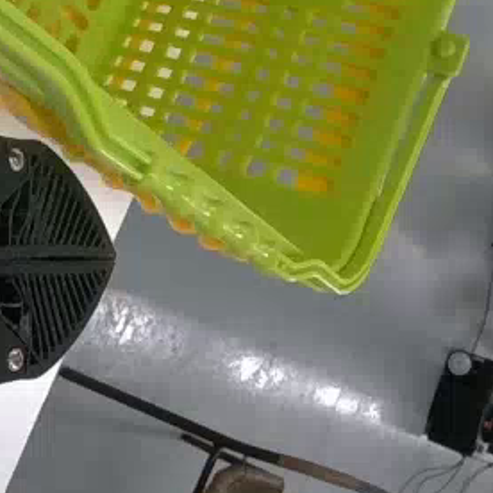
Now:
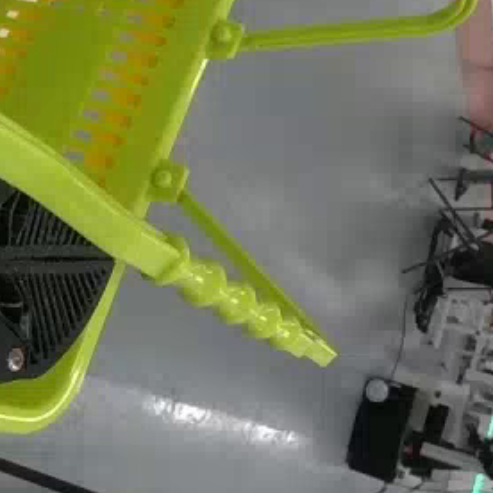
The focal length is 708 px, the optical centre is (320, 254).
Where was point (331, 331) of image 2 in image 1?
[418, 301]
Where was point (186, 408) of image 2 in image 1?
[283, 364]
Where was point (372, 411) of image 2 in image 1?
[454, 384]
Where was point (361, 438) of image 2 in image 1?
[443, 410]
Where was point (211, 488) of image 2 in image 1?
[300, 445]
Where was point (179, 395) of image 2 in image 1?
[277, 350]
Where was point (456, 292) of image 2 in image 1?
out of view
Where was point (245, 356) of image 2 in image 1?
[339, 318]
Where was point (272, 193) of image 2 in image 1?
hidden
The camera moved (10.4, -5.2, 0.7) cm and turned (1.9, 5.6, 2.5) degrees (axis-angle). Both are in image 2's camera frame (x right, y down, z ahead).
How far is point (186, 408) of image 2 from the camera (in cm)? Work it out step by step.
Match in image 1: (283, 364)
Lens distortion: small
Corrected for the turn = (283, 364) rotated by (-1.9, -5.6, -2.5) degrees = (218, 392)
Disparity in x = 218 - 186 = 32 px
Pixels from centre = 218 - 320 = -102 px
Depth = (focal length * move right - pixels from centre * move ahead) / disparity = (708 * 10.4 - (-102) * 0.7) / 32 = (7363.2 - (-71.4)) / 32 = 7434.6 / 32 = 232.3 cm
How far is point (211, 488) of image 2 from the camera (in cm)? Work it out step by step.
Match in image 1: (300, 445)
Lens distortion: small
Corrected for the turn = (300, 445) rotated by (-1.9, -5.6, -2.5) degrees = (239, 474)
Disparity in x = 239 - 211 = 28 px
Pixels from centre = 239 - 320 = -81 px
Depth = (focal length * move right - pixels from centre * move ahead) / disparity = (708 * 10.4 - (-81) * 0.7) / 28 = (7363.2 - (-56.7)) / 28 = 7419.9 / 28 = 265.0 cm
